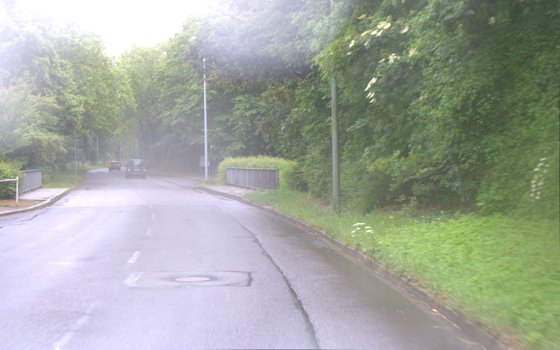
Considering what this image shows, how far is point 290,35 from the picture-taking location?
31200 millimetres

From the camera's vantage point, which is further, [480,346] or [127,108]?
[127,108]

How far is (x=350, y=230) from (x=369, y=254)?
3.49m

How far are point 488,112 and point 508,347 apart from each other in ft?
30.6

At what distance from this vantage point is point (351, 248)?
56.9ft

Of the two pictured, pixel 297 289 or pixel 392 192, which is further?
pixel 392 192

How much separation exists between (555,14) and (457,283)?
25.3ft

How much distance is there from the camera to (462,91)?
1660 cm

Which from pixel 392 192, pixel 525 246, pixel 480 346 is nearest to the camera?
pixel 480 346

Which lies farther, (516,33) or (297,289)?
(516,33)

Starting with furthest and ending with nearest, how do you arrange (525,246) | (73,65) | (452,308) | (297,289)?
(73,65) → (525,246) → (297,289) → (452,308)

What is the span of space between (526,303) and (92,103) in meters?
59.8

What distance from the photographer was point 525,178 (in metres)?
16.4

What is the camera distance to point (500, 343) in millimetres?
8059

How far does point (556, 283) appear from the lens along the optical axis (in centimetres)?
967

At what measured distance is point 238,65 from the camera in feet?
115

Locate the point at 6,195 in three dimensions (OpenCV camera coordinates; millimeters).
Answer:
(-8320, 740, 30642)

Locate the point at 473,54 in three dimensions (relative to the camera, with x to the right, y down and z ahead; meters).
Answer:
(3.32, -1.97, 16.94)

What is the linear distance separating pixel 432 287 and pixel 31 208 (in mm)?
23718

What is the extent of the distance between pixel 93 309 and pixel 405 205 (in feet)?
45.4

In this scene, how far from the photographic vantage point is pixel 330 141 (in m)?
28.8

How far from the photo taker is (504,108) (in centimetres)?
1667

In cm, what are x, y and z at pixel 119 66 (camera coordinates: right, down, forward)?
(-1205, -788, 7589)
